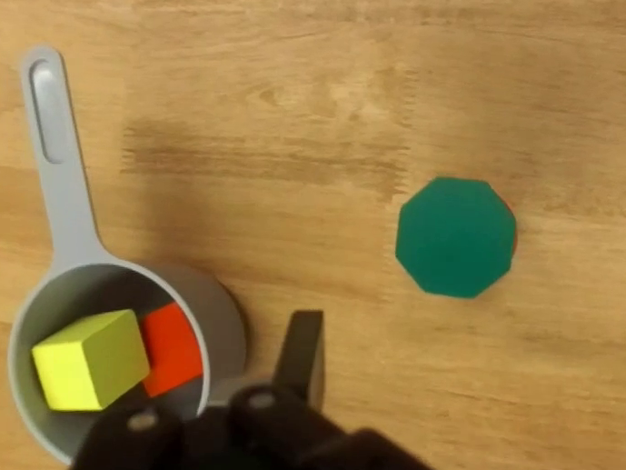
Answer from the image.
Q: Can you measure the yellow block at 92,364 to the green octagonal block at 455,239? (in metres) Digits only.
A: 0.152
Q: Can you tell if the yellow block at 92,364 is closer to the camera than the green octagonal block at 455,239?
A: No.
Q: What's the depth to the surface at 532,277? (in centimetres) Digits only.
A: 27.7
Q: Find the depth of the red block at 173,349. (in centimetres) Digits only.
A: 28.8
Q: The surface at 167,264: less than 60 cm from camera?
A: Yes.
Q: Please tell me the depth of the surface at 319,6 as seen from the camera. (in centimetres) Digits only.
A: 29.9
